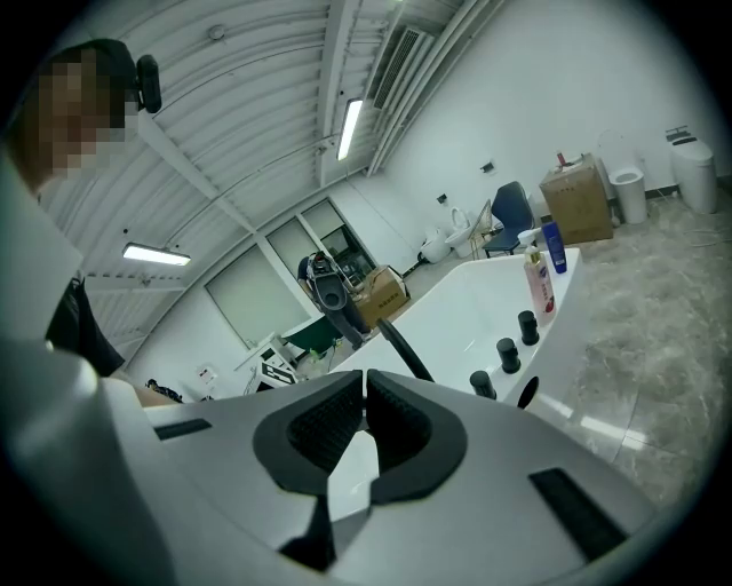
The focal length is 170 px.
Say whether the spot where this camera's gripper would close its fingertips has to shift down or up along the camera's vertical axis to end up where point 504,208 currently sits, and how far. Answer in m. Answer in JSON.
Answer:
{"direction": "up", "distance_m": 0.802}

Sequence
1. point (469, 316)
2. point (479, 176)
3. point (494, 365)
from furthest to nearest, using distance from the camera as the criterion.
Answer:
point (479, 176)
point (469, 316)
point (494, 365)

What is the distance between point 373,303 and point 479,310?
1597 mm

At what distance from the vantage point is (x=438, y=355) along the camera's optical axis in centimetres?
103.0

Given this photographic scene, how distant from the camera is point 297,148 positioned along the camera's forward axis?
2019mm

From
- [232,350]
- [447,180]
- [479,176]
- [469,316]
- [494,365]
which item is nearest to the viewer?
[494,365]

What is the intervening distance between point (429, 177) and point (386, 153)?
1.11 m

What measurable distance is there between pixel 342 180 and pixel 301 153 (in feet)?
4.73

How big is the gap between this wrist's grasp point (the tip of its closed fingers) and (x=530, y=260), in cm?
47.4

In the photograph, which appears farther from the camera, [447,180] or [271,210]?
[271,210]

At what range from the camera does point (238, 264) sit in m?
3.06

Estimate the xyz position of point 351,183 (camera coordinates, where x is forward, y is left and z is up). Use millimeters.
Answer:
(3563, 417, 2399)

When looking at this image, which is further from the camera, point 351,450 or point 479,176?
point 479,176

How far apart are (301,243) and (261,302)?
4.893 feet

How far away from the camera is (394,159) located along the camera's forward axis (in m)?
3.24

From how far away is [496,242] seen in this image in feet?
4.43

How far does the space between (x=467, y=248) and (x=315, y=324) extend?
2892mm

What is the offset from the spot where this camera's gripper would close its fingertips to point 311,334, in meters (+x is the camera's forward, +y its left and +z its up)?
(2.805, 1.022, -0.748)

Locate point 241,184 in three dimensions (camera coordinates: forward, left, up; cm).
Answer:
(191.0, 182.4, 148.9)

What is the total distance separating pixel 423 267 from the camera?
143.66 inches

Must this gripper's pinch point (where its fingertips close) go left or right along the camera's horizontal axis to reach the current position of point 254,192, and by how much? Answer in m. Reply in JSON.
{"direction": "left", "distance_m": 1.850}

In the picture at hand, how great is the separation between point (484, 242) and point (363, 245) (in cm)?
237.9

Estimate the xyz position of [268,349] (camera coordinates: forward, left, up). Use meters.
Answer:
(2.763, 1.833, -1.086)

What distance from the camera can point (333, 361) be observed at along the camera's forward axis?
8.392 feet

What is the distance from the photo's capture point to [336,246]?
366.0 cm

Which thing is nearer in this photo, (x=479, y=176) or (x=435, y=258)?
(x=479, y=176)

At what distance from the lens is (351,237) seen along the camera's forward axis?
12.220 feet
